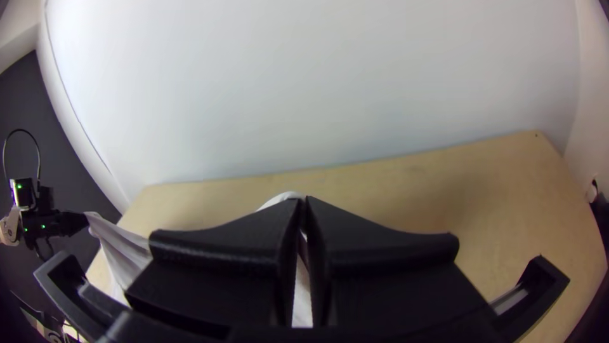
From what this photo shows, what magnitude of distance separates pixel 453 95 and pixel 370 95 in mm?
158

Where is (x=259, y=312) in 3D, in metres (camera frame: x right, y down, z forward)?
(-0.008, 0.029, 0.029)

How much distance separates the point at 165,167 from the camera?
589 millimetres

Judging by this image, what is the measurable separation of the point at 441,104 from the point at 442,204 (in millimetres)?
182

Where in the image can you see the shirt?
[302,292]

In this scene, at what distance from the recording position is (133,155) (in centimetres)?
60.1

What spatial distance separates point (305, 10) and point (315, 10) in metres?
0.02

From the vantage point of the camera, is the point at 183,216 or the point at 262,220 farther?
the point at 183,216

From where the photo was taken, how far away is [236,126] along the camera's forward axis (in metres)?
0.45

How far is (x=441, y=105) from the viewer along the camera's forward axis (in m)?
0.33

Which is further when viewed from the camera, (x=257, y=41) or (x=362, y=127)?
(x=362, y=127)

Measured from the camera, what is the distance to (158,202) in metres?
0.54

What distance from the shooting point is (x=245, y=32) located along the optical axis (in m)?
0.33

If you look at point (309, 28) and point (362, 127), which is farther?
point (362, 127)

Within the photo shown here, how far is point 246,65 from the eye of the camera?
36.5cm

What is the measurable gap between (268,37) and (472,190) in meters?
0.40

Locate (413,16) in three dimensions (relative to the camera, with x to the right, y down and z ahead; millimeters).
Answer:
(169, -197, 259)

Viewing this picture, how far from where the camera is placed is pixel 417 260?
0.120 ft
